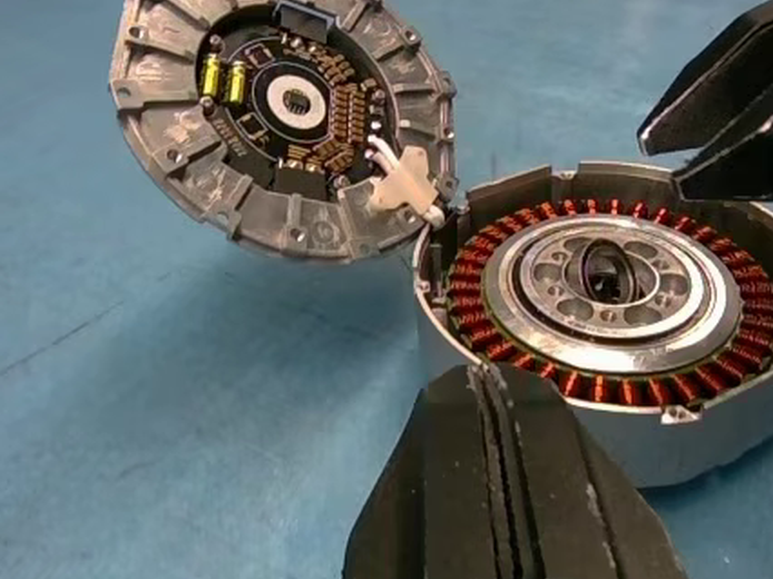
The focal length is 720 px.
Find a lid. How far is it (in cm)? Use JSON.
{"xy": [282, 104], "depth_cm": 18.1}
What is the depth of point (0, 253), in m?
0.234
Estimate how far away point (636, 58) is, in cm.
33.3
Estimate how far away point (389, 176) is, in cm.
18.3
